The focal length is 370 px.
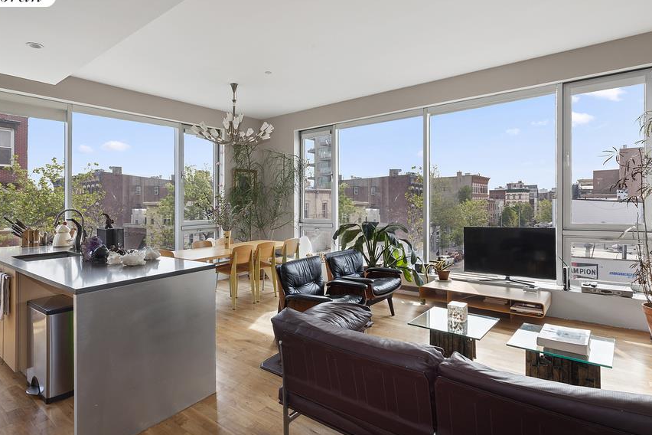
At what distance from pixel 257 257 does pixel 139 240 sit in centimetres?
221

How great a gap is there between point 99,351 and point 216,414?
2.83ft

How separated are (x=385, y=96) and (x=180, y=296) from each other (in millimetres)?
4419

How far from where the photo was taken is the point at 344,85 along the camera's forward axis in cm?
529

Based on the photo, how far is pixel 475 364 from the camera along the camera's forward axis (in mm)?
1421

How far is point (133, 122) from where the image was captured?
17.9 ft

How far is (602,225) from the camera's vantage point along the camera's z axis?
14.3 feet

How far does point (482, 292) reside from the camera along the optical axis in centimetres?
444

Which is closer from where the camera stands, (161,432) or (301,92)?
(161,432)

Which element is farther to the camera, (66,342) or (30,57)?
(30,57)

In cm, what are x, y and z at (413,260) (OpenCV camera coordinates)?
(115, 57, 500)

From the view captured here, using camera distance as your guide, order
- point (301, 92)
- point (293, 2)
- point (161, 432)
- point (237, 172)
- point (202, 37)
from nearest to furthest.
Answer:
point (161, 432) < point (293, 2) < point (202, 37) < point (301, 92) < point (237, 172)

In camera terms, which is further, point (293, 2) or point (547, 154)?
point (547, 154)

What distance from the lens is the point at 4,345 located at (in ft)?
9.56

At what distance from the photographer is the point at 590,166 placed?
14.4ft

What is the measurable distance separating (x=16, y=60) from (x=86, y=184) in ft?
6.41

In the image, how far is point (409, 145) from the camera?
566 centimetres

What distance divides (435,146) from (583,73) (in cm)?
183

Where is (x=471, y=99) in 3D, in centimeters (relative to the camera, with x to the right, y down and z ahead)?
(194, -158, 507)

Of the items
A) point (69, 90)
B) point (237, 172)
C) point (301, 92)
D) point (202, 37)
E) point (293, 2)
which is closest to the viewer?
point (293, 2)

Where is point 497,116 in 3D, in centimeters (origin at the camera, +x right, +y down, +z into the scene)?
(223, -132, 497)

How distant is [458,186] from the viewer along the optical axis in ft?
17.2

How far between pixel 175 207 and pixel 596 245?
5835 mm
